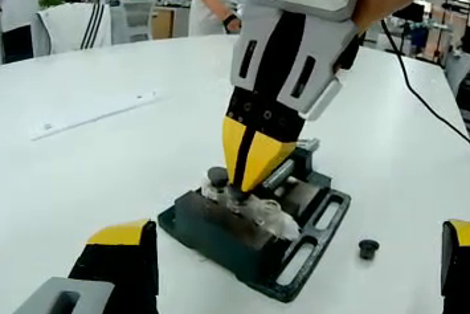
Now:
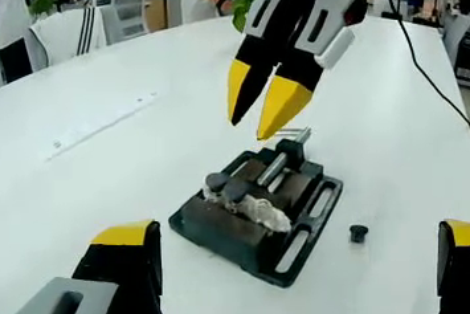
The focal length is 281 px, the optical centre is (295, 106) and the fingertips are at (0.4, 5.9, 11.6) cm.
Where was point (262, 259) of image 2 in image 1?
[262, 268]
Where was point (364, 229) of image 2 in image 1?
[375, 245]
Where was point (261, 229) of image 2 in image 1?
[265, 233]
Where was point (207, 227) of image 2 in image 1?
[202, 226]
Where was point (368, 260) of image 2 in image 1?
[374, 275]
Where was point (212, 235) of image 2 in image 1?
[206, 236]
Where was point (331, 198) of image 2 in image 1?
[339, 211]
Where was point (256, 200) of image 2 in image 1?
[262, 201]
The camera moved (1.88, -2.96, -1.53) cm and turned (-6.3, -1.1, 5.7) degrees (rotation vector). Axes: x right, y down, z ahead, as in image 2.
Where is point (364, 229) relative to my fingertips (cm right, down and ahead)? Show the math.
Match in image 1: (375, 245)
Lens distortion: noticeable, but triangulation still works here
With the camera's turn undone = (375, 245) rotated by (6.3, 1.1, -5.7) degrees = (389, 201)
Parallax in y = 201 - 229 = -28 px
Pixels from centre = 201 - 106 = 95 px
Depth = (focal length * move down - pixels from centre * move ahead) / parallax = (281 * (-2.96) - 95 * (-1.53)) / (-28) = (-831.76 - (-145.35)) / (-28) = -686.41 / (-28) = 24.5 cm
Right of the camera ≈ 6.7 cm
Down from the camera ≈ 11.9 cm
Offset = (right, down, depth) - fingertips = (6.7, 11.9, 24.5) - (0.4, 5.9, 11.6) = (6.3, 6.0, 12.9) cm
If I closed now, would that point be between the fingertips? no
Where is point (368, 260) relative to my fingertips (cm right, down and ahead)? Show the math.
Match in image 1: (374, 275)
Lens distortion: too large to triangulate
Depth ≈ 23.6 cm
Right of the camera ≈ 7.1 cm
Down from the camera ≈ 14.9 cm
Offset = (right, down, depth) - fingertips = (7.1, 14.9, 23.6) - (0.4, 5.9, 11.6) = (6.7, 9.0, 12.0) cm
If I closed now, would that point be between the fingertips? no
